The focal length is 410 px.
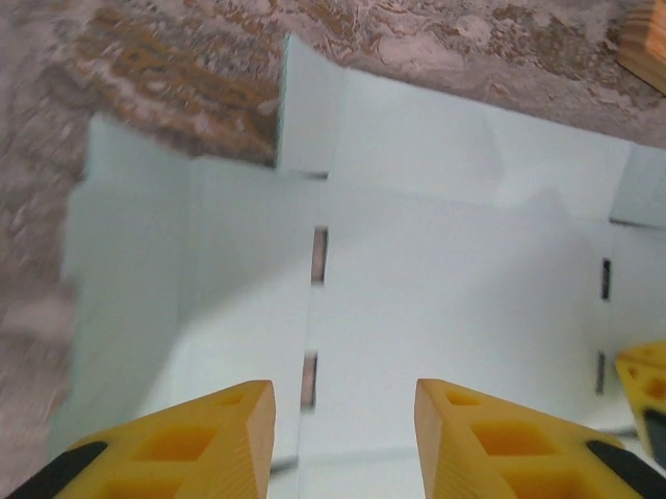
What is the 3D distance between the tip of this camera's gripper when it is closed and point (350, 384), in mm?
60

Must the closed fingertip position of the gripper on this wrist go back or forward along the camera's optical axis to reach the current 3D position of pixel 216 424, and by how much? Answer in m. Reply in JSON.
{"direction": "back", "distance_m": 0.023}

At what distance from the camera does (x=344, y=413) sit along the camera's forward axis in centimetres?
15.1

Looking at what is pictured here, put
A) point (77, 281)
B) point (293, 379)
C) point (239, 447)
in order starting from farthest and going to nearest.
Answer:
point (293, 379), point (77, 281), point (239, 447)

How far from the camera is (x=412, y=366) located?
0.16 m

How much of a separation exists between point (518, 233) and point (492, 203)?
19mm

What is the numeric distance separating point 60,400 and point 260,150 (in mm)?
100

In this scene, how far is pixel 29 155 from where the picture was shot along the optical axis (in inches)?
4.70

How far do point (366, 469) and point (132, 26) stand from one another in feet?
0.57

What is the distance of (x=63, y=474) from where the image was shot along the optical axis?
5.6 centimetres

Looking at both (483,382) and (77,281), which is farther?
(483,382)

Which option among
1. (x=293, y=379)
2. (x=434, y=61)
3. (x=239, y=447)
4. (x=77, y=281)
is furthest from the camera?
(x=434, y=61)

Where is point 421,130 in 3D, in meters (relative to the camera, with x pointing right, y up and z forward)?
(0.033, 0.047, 0.161)

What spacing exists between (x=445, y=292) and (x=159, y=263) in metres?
0.11

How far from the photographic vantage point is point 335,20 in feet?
0.50

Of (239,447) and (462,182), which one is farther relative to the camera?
(462,182)

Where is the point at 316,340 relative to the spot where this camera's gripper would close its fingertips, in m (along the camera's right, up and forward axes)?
(-0.009, 0.003, 0.054)

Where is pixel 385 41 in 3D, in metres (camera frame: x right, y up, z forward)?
(0.019, 0.082, 0.159)

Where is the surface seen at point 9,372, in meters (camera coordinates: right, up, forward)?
(-0.096, -0.036, 0.118)

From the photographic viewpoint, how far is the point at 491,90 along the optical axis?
176mm

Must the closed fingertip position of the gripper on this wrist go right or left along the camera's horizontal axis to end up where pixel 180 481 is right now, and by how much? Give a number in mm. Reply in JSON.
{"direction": "left", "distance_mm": 23}

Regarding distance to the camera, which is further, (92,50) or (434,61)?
(434,61)

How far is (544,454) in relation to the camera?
6.2 centimetres

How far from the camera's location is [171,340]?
130 mm

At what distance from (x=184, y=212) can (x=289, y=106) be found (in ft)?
0.17

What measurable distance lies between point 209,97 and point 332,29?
54 millimetres

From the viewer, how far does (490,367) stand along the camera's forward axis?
17.2 centimetres
